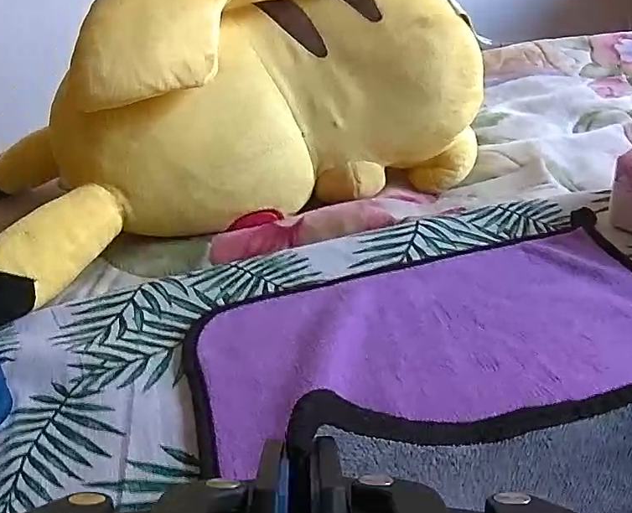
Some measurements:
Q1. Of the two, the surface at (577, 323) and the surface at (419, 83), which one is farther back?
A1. The surface at (419, 83).

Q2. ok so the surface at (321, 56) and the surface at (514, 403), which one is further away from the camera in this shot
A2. The surface at (321, 56).

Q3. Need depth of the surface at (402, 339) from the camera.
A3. 32.5 centimetres.

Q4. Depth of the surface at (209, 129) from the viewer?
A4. 45.2 centimetres.

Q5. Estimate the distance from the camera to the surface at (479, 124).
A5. 64.6 centimetres.

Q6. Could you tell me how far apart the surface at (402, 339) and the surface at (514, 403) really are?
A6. 7.3 centimetres.

